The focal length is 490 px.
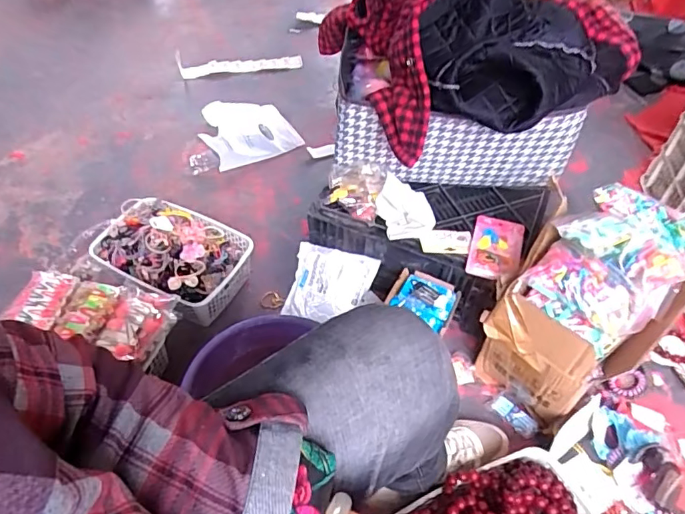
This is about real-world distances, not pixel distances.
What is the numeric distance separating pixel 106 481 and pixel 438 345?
0.27 meters

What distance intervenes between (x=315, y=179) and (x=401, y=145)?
0.50 m

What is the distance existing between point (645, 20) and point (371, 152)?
1.09 m

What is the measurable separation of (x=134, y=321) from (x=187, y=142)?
2.250ft

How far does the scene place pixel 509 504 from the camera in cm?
63.3

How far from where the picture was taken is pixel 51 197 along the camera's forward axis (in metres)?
1.22

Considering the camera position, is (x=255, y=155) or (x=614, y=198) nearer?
(x=614, y=198)

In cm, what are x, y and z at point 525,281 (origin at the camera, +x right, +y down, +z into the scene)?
(25.2, 3.4, 70.5)

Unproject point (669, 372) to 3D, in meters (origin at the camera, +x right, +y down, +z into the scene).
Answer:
(0.578, 0.205, 0.921)

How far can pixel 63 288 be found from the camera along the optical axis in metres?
0.85

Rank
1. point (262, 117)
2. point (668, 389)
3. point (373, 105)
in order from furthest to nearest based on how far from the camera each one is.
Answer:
point (262, 117), point (668, 389), point (373, 105)

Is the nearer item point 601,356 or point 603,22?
point 601,356

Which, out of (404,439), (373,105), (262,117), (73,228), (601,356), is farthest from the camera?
(262,117)

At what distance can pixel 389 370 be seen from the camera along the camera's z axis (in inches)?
15.21

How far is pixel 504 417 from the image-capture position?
85.5 cm

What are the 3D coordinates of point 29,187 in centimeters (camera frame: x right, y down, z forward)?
(-85.4, -19.0, 129.1)

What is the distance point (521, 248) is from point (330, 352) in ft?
1.84

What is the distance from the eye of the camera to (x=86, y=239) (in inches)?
43.18

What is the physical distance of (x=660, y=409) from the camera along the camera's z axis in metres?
0.87

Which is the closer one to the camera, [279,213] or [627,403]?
[627,403]

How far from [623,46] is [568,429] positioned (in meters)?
0.63

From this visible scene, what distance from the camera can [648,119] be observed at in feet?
4.77

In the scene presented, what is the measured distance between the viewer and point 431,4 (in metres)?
0.72
